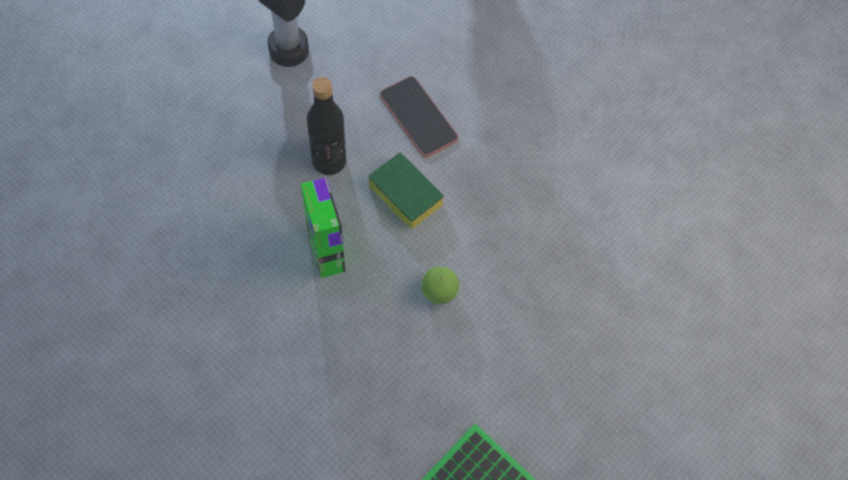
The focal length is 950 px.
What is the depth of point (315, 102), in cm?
147.0
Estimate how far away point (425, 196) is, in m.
1.59
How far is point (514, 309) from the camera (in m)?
1.55
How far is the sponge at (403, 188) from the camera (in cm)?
166.2
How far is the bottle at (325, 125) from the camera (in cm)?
152.0
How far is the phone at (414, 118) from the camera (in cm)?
178.1
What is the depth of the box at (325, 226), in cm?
146.8
